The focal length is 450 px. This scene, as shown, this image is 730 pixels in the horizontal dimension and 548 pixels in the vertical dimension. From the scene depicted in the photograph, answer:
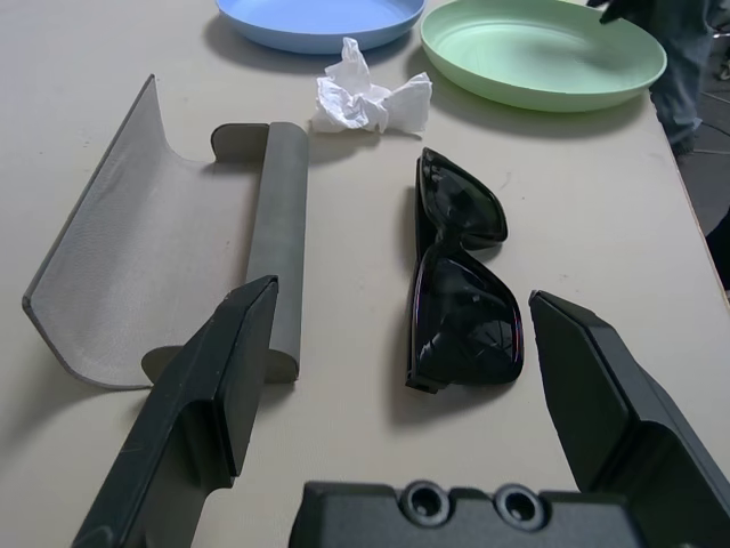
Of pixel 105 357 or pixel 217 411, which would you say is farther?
pixel 105 357

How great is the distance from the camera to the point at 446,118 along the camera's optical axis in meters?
0.323

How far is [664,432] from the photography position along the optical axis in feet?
0.248

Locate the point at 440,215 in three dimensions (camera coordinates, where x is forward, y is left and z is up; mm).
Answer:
(221, -38, 30)

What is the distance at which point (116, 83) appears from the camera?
342 mm

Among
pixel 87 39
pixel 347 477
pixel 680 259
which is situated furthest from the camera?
pixel 87 39

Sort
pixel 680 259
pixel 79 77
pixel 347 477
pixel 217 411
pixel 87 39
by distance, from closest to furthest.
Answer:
1. pixel 217 411
2. pixel 347 477
3. pixel 680 259
4. pixel 79 77
5. pixel 87 39

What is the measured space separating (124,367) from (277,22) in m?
0.359

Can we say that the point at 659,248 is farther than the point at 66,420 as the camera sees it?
Yes

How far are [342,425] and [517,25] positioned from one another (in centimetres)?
42.5

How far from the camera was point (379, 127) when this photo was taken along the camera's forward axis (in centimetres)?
30.2

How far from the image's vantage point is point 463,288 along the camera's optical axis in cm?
20.0

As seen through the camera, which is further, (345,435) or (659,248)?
(659,248)

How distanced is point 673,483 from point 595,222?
20.8cm

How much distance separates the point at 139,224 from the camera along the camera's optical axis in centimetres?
22.5

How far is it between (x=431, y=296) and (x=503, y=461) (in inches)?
2.74

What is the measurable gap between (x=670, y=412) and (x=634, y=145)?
0.287 m

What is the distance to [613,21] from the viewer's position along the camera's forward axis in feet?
1.249

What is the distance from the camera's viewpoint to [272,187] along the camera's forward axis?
22.4 centimetres

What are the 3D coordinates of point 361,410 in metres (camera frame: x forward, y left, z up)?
(0.178, 0.001, -0.053)

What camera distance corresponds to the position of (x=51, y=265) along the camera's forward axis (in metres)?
0.151

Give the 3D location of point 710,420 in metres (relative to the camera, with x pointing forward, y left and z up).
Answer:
(0.179, -0.139, -0.058)
